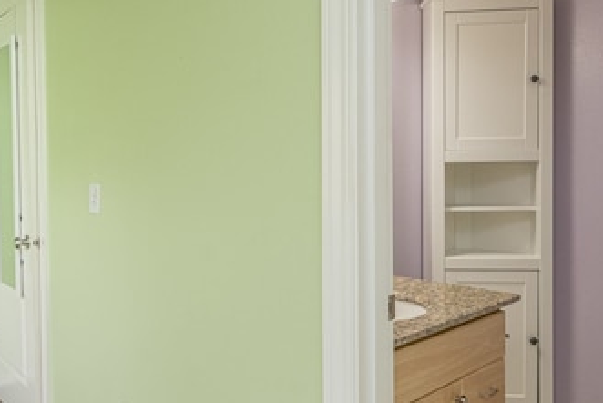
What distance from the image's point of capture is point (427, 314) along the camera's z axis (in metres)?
1.86

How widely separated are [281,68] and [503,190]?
74.3 inches

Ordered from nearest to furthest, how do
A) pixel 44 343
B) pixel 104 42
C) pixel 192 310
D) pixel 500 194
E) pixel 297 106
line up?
1. pixel 297 106
2. pixel 192 310
3. pixel 104 42
4. pixel 44 343
5. pixel 500 194

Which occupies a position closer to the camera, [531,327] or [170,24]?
[170,24]

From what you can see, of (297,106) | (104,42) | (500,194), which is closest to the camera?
(297,106)

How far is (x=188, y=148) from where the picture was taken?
1663mm

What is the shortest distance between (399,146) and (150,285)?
57.2 inches

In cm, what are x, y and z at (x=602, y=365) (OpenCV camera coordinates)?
(127, 71, 272)

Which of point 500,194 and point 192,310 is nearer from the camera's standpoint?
point 192,310

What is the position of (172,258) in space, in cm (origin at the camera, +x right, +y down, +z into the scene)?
(-40, 18, 173)

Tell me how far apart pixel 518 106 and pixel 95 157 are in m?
1.85

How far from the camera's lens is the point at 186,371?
169cm

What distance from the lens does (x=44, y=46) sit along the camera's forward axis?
230 centimetres

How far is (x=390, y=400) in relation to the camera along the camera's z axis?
134cm

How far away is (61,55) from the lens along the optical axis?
2.21 meters

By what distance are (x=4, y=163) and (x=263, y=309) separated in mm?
1909

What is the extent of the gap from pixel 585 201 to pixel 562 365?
746 millimetres

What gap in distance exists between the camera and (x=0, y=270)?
2.81m

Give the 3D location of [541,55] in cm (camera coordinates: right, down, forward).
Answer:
(101, -63, 271)

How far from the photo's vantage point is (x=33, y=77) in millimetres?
2346

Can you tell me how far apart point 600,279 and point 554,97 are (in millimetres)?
821

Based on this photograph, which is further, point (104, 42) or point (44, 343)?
point (44, 343)

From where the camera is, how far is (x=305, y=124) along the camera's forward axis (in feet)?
4.43
